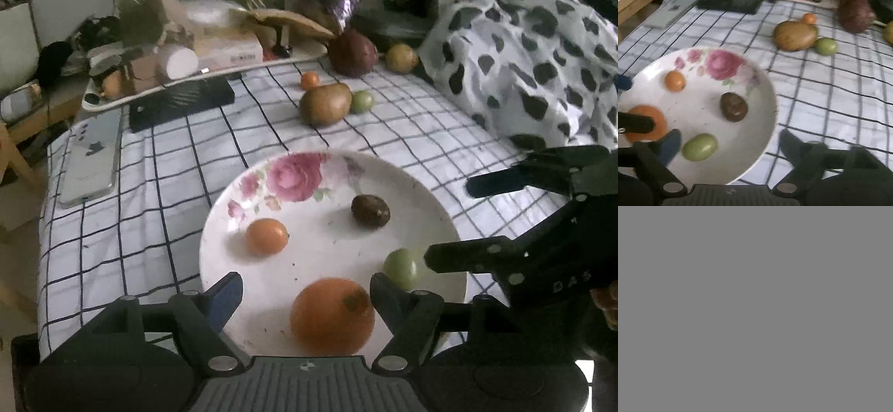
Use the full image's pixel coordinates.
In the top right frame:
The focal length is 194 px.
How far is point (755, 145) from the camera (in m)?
0.186
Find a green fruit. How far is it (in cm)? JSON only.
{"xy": [699, 147], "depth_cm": 18.1}
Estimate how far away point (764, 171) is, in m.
0.188
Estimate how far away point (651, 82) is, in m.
0.264
